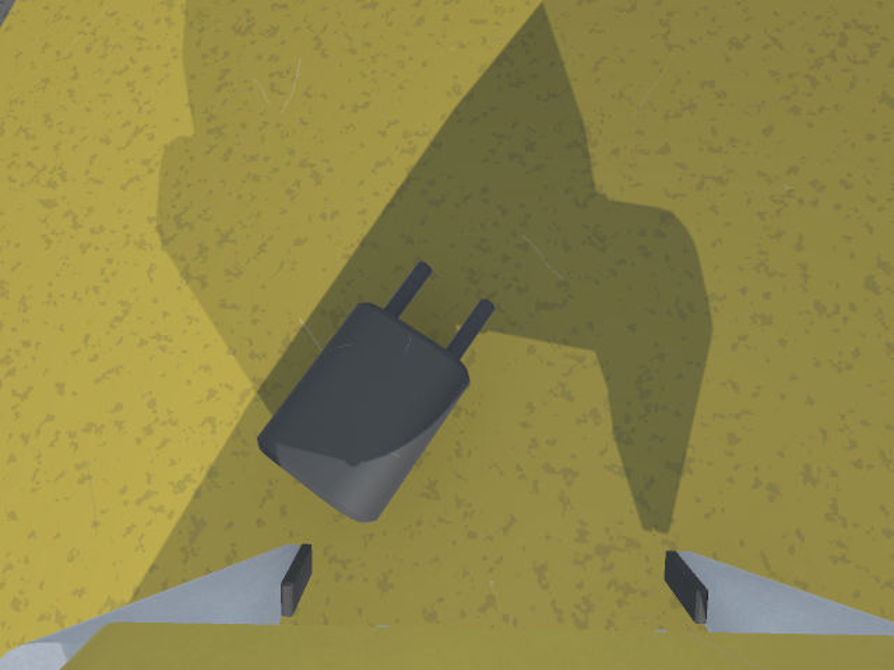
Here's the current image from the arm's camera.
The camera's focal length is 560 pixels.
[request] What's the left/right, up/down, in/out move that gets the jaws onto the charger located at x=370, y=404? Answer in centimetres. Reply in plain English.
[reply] Measured from the fingertips in the gripper frame, the charger located at x=370, y=404 lies 3 cm left, 3 cm up and 0 cm forward.
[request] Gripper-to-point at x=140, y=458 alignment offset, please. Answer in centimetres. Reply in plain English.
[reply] To line the gripper up with the point at x=140, y=458, it should move 9 cm left and 1 cm up.
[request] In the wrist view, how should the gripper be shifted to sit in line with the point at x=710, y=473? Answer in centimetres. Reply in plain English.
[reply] In its own frame, the gripper should go toward the point at x=710, y=473 by 5 cm right and 1 cm up.
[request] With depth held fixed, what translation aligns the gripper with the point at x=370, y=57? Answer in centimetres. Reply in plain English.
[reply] The sideways and vertical offset from the gripper's axis to the point at x=370, y=57 is 3 cm left and 13 cm up.
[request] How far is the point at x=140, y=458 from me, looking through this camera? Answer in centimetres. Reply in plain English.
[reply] The range from the camera to the point at x=140, y=458 is 15 cm.
